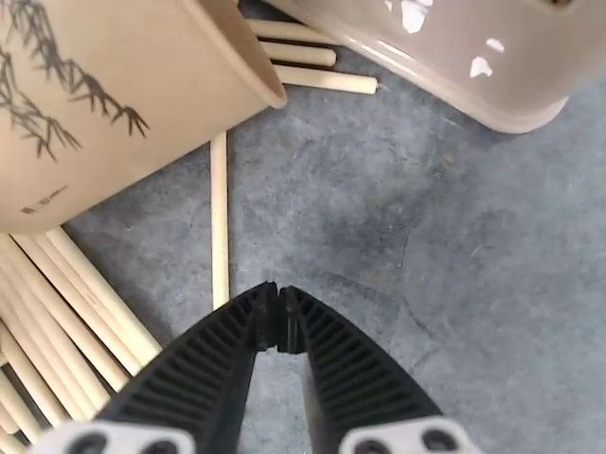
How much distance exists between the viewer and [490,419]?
15.7 cm

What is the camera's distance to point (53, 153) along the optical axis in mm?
108

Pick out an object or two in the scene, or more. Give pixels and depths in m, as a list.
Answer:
- basket [454,67]: 0.134 m
- single chopstick [221,218]: 0.157 m

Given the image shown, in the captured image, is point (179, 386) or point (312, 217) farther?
point (312, 217)

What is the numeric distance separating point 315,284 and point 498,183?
7.7cm

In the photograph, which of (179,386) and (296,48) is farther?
(296,48)

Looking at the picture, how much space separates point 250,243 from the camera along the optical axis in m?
0.161

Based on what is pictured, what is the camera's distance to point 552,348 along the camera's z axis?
0.156m

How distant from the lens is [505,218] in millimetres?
157

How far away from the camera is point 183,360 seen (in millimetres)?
95

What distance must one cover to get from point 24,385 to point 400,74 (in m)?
0.182

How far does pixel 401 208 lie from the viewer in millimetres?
159

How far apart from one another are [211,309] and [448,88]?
0.116 meters

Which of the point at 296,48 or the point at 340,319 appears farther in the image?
the point at 296,48

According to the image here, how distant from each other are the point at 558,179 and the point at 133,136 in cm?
14.3

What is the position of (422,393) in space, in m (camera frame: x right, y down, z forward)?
(0.023, 0.034, 0.088)

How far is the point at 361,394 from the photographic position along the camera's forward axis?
88mm

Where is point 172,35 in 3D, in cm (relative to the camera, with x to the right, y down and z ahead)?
(-3.0, -4.1, 9.1)
